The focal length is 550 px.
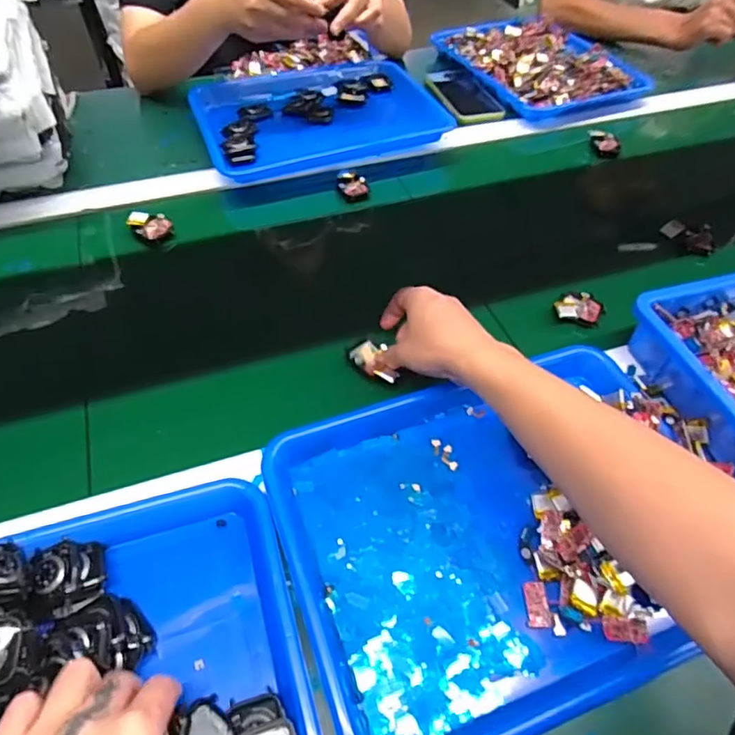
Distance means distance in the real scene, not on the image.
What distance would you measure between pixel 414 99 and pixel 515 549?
25.83 inches

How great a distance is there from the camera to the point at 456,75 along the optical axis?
0.92 metres

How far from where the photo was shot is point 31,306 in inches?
28.94

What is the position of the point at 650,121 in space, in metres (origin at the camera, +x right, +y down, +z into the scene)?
(0.529, -0.460, 1.027)

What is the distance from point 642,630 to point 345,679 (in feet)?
0.68

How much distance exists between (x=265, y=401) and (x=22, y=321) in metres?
0.43

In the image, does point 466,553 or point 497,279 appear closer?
point 466,553

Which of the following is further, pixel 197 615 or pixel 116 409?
pixel 116 409

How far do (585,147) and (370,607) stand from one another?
0.70 meters

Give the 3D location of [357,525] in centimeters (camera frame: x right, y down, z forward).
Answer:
(-0.8, 12.2, 42.2)

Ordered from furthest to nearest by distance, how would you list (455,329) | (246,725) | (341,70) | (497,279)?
(497,279) > (341,70) > (455,329) > (246,725)

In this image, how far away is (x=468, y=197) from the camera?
4.361 feet

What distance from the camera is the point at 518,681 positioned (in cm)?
36.5

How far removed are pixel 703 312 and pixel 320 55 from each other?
66.8cm

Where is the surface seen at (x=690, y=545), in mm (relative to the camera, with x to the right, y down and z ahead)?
(173, 96, 296)

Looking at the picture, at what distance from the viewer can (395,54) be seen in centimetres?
91.2

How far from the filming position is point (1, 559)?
35.8cm

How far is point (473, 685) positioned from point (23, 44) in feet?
2.54

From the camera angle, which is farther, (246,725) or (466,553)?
(466,553)

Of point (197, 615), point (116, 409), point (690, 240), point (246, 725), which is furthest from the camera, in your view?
point (690, 240)

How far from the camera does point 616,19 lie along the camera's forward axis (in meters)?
0.98

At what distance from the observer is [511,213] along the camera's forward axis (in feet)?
4.33

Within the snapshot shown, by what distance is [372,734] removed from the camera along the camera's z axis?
1.117 feet
